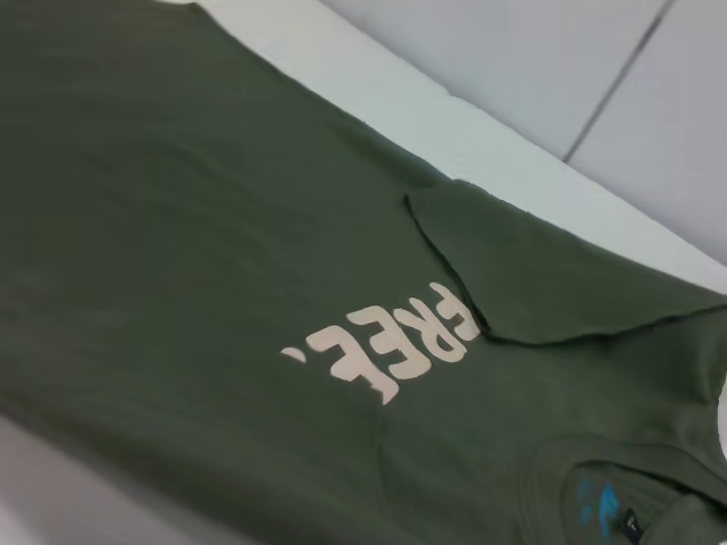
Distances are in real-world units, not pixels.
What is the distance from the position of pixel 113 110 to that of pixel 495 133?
0.54 metres

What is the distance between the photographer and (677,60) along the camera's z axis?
2.702 feet

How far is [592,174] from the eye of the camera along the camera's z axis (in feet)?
2.97

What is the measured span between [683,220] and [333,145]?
497 millimetres

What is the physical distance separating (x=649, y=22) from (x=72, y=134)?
0.69m

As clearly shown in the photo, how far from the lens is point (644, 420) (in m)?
0.47

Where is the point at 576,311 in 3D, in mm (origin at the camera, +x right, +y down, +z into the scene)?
(167, 27, 527)

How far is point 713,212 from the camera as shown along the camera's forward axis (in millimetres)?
839

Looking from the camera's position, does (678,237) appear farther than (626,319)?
Yes

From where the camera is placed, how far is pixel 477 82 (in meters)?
0.96

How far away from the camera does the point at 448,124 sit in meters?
0.84

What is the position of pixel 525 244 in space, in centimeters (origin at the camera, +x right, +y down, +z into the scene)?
(14.0, -2.6, 57.4)

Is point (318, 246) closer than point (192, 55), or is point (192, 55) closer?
point (318, 246)

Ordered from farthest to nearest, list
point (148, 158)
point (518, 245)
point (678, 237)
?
point (678, 237), point (518, 245), point (148, 158)

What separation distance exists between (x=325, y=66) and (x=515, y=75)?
0.907 ft

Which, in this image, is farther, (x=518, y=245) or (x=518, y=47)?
(x=518, y=47)

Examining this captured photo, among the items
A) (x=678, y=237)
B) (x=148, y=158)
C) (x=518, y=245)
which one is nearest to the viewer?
(x=148, y=158)

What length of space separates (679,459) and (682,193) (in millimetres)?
504

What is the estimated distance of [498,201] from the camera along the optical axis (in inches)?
24.03

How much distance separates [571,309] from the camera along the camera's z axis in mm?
527

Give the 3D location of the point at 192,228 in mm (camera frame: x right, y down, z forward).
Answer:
(-97, -28, 413)

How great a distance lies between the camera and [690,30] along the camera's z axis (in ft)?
2.66

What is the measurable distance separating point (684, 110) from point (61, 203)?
28.71 inches
